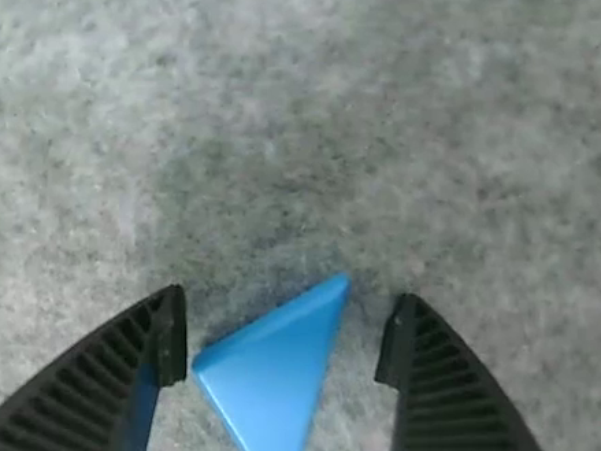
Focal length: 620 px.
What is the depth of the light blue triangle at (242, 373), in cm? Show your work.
True size ≈ 2.4 cm
Endpoints: (193, 360), (317, 394)
Size in pixels = √((317 − 193)² + (394 − 360)²) = 129 px
Depth = focal length × true size / size in pixels = 620 × 2.4 / 129 = 11.5 cm
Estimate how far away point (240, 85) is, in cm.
11.6
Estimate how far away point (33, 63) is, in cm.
11.9
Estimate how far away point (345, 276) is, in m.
0.12
